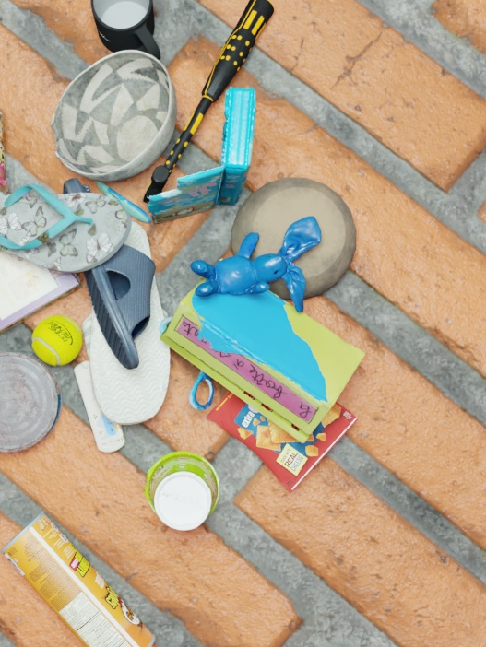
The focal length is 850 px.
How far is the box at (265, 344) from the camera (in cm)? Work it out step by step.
Endpoints: (183, 296), (337, 400)
Actual size ≈ 22.9 cm
Size in pixels = √((337 - 183)² + (400 - 296)²) = 186 px
Depth = focal length × actual size / size in pixels = 850 × 22.9 / 186 = 104.7 cm
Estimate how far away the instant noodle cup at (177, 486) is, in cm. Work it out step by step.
Endpoints: (181, 451), (181, 531)
Actual size ≈ 10.1 cm
Size in pixels = 531 - 451 = 80 px
Depth = focal length × actual size / size in pixels = 850 × 10.1 / 80 = 107.3 cm
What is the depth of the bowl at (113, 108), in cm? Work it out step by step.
Endpoints: (115, 51), (114, 181)
Actual size ≈ 16.8 cm
Size in pixels = √((115 - 114)² + (181 - 51)²) = 130 px
Depth = focal length × actual size / size in pixels = 850 × 16.8 / 130 = 109.8 cm
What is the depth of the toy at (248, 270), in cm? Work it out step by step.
Endpoints: (195, 293), (315, 218)
Actual size ≈ 16.9 cm
Size in pixels = √((315 - 195)² + (293 - 218)²) = 142 px
Depth = focal length × actual size / size in pixels = 850 × 16.9 / 142 = 101.2 cm
